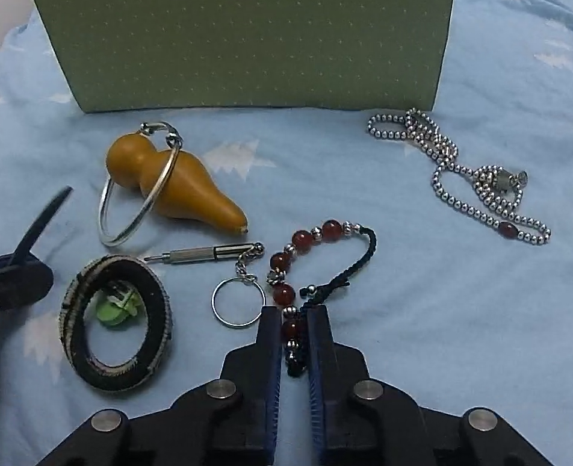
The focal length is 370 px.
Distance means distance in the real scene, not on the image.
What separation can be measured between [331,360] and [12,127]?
319 mm

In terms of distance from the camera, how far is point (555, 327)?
111 mm

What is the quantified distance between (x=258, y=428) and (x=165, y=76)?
0.651ft

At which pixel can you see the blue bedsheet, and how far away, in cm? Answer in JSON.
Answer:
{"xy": [533, 363], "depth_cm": 10.5}

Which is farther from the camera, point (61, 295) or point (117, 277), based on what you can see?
point (61, 295)

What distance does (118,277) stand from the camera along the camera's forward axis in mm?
120

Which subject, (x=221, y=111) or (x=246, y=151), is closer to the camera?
(x=246, y=151)

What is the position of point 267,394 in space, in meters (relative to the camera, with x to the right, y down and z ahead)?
(-0.004, 0.038, 0.081)

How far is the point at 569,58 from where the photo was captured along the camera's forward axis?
0.762ft

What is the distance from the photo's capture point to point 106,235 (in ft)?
0.524

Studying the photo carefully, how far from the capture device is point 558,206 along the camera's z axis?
0.477 ft

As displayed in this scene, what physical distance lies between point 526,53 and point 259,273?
28.4 cm

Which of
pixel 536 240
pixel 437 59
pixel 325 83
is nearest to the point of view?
pixel 536 240

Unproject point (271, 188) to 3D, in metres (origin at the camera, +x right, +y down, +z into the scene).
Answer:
(-0.007, -0.020, 0.166)

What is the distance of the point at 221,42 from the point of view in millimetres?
179

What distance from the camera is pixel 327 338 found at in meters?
0.102

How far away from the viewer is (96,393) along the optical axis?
0.113 m

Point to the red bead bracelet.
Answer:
(292, 270)

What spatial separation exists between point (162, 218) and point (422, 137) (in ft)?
0.448
